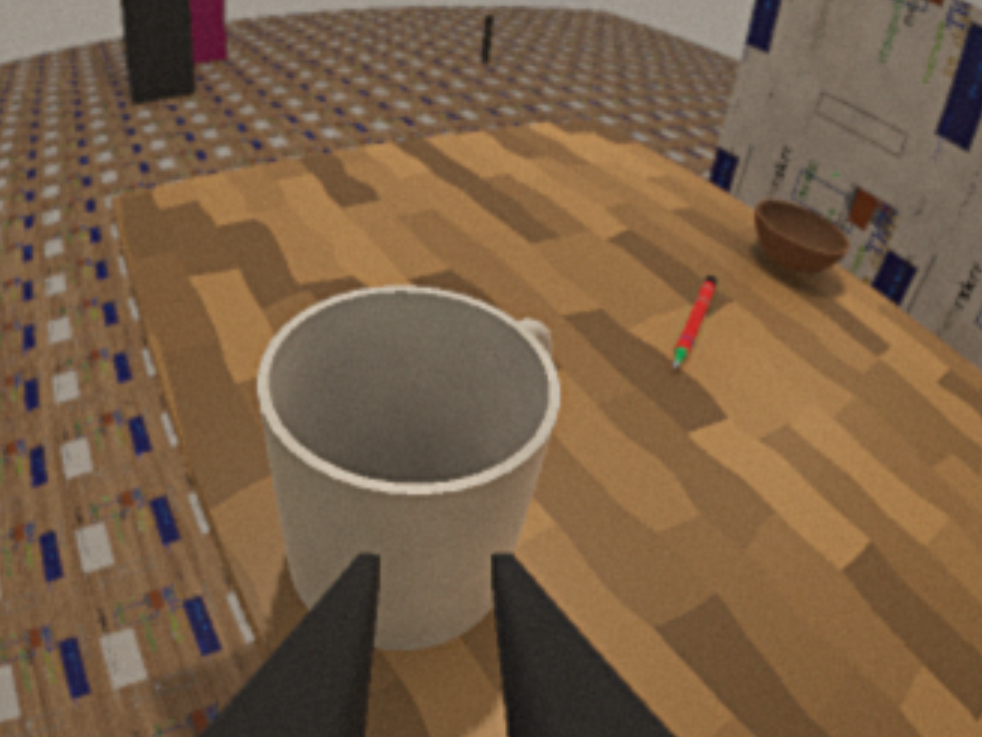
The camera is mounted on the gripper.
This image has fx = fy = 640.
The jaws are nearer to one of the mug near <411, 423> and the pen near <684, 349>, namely the mug.
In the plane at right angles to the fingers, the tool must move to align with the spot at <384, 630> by 1.7 cm to the left and 7.9 cm down.
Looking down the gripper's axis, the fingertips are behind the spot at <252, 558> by 11.1 cm.
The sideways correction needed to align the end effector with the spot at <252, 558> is 7.1 cm to the left.
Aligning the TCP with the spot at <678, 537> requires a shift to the right.
